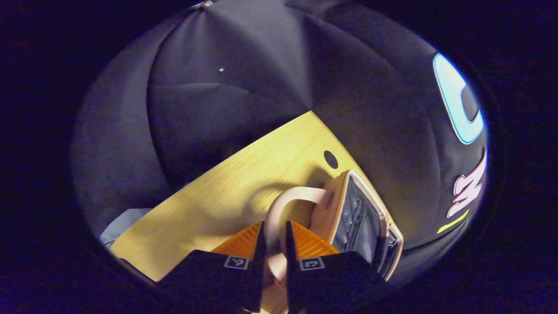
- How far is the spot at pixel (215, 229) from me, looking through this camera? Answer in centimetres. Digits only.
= 12.2
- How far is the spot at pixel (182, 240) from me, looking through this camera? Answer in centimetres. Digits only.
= 9.2
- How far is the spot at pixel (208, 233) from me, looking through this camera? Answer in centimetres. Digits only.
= 11.5
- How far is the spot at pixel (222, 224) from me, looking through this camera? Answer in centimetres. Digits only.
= 13.0
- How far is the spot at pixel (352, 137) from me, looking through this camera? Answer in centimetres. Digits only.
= 37.4
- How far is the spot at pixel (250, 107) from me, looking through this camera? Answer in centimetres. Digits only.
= 34.1
